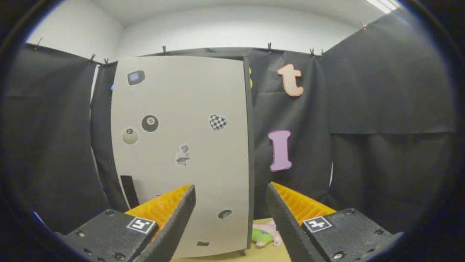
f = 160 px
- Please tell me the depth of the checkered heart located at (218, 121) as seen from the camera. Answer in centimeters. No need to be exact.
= 41
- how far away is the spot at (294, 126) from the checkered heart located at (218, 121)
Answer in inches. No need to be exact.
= 30
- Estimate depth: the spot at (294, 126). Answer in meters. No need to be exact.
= 1.02
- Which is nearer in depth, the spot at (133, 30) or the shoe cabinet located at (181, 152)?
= shoe cabinet located at (181, 152)
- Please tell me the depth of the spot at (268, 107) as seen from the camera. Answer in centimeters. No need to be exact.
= 101
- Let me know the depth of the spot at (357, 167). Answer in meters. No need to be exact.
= 0.76
